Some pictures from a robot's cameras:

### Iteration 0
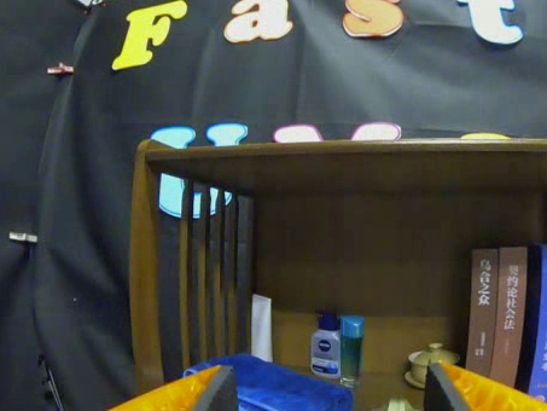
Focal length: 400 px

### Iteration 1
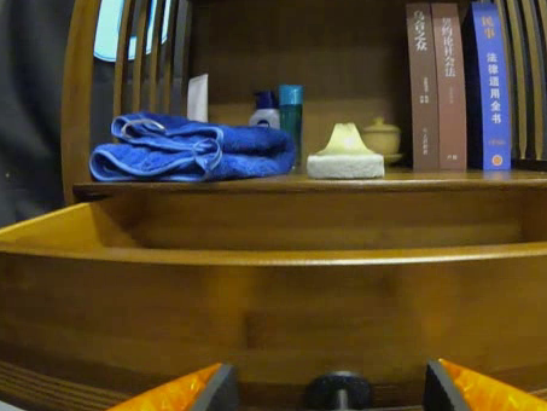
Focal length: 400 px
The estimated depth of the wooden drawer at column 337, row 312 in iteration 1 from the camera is six inches.
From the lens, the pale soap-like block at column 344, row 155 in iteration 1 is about fourteen inches away.
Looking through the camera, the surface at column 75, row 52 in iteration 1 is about thirteen inches away.
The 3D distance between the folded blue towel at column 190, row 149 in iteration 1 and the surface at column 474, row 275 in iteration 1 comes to eleven inches.
